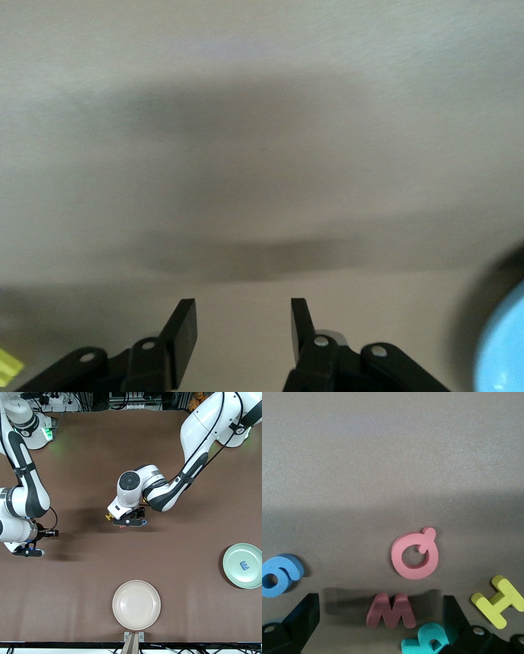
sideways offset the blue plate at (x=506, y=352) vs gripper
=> Right: 16.4 cm
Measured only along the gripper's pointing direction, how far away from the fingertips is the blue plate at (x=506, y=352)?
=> Approx. 2.8 cm
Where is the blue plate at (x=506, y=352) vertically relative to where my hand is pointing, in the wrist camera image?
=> Down: 4.2 cm
